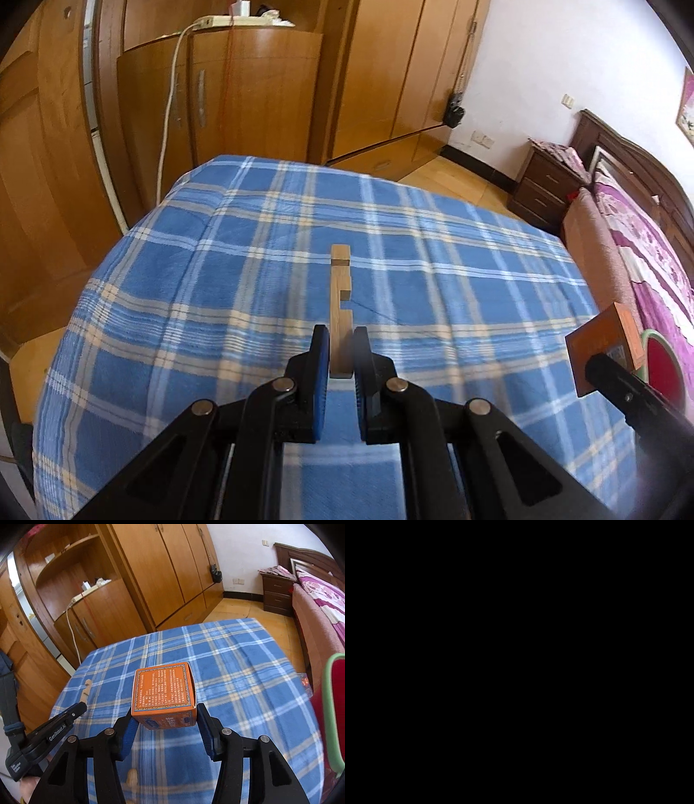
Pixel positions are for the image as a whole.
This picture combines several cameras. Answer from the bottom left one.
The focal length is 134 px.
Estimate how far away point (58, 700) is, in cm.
28.4
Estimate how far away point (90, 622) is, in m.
0.633
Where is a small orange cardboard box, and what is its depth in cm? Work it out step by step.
Location: (164, 690)
Opposite edges: (131, 699), (196, 693)
Size in the image = √((196 − 131)² + (699 − 693)²) = 65 px
True size ≈ 4.9 cm
Depth = focal length × true size / size in the image = 134 × 4.9 / 65 = 10.1 cm
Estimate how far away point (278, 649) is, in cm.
20.0
